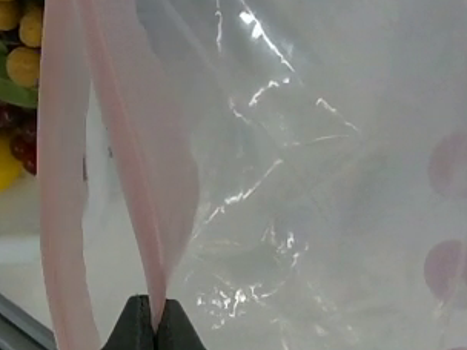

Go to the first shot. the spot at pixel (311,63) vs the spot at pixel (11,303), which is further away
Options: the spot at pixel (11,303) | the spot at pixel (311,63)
the spot at pixel (11,303)
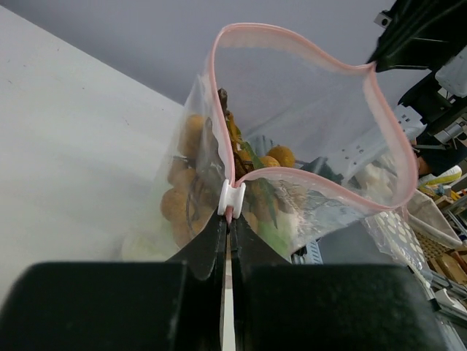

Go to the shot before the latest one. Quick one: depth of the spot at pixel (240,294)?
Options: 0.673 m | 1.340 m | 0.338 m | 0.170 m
0.338 m
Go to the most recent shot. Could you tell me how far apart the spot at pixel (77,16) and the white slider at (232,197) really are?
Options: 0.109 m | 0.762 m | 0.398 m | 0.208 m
0.762 m
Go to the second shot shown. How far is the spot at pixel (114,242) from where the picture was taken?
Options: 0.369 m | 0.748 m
0.369 m
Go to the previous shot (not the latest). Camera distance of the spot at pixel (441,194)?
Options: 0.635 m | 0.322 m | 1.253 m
0.322 m
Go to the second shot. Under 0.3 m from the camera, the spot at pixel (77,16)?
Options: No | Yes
No
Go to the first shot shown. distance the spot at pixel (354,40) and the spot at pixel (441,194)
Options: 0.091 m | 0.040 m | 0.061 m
0.091 m
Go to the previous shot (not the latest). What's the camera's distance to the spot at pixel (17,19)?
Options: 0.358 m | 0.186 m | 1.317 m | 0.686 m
0.358 m
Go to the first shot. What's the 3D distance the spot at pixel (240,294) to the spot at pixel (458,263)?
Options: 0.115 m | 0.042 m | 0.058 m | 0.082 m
0.115 m
